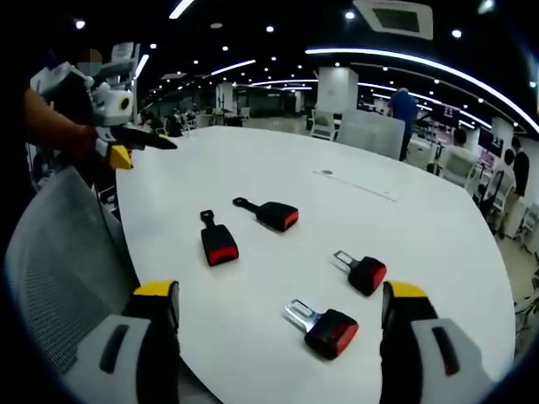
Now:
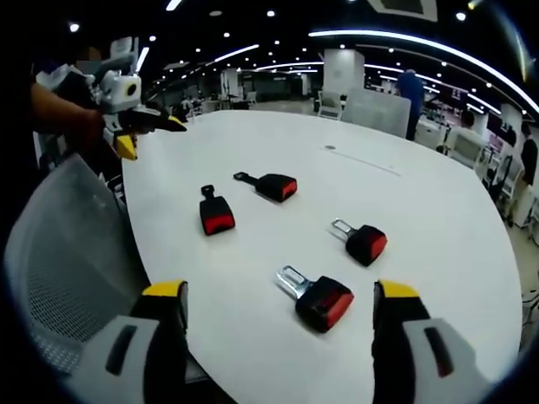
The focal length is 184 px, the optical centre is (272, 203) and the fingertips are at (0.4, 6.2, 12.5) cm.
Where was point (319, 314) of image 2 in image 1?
[328, 344]
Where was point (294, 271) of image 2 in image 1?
[302, 305]
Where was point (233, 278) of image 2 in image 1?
[241, 311]
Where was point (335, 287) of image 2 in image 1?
[342, 319]
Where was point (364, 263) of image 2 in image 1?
[366, 293]
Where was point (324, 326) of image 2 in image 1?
[332, 354]
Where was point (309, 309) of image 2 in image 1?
[318, 340]
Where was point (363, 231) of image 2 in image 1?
[364, 263]
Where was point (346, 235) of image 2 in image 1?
[349, 267]
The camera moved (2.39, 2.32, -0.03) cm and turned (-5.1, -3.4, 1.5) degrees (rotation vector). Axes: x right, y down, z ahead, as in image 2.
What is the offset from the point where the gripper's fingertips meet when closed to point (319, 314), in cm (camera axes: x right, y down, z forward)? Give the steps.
In image 1: (328, 344)
Lens distortion: too large to triangulate
Estimated depth ~ 14.1 cm
Right of the camera ~ 4.3 cm
Down from the camera ~ 10.1 cm
From the fingertips = (right, down, depth) - fingertips = (4.3, 10.1, 14.1) - (0.4, 6.2, 12.5) = (3.9, 3.9, 1.6) cm
Between the fingers? no
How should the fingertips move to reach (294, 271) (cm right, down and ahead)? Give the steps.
In image 1: (302, 305)
Lens distortion: too large to triangulate
Estimated depth ~ 20.3 cm
Right of the camera ~ 2.5 cm
Down from the camera ~ 8.0 cm
From the fingertips = (right, down, depth) - fingertips = (2.5, 8.0, 20.3) - (0.4, 6.2, 12.5) = (2.1, 1.8, 7.8) cm
Between the fingers? no
